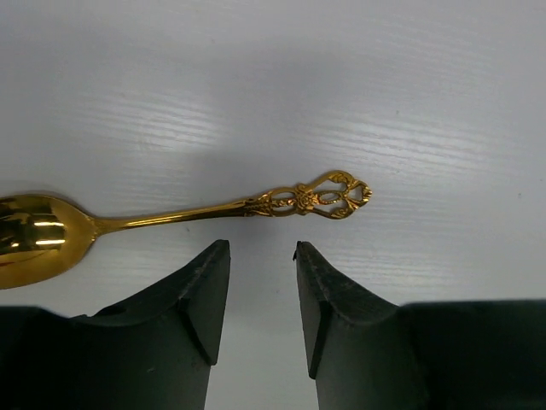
Question: Find which of point (177, 296) and the gold spoon located at (171, 217) lies farther from the camera.
Answer: The gold spoon located at (171, 217).

Question: What distance separates the gold spoon located at (171, 217) from point (471, 135)?
Answer: 0.157 m.

Question: Assess if point (471, 135) is at a larger distance from the camera than point (11, 264).
Answer: Yep.

Question: How far away does point (264, 62) sit from the point where this was shot?
Answer: 0.150 m.

Question: Need depth of point (170, 244) from the camera.
Answer: 0.170 m.

Question: How far apart, point to point, are point (264, 62) and point (170, 244)?
Answer: 0.099 m.

